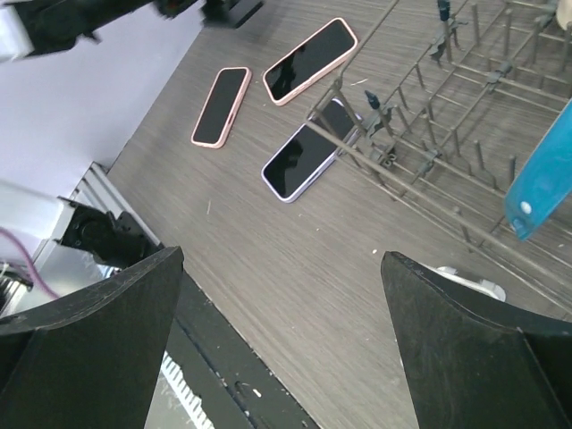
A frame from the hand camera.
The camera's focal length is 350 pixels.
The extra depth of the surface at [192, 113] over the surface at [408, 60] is 20 cm.
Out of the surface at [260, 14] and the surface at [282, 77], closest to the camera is the surface at [282, 77].
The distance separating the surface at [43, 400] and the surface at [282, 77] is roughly 54 cm.
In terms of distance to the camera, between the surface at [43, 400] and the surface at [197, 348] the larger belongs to the surface at [197, 348].
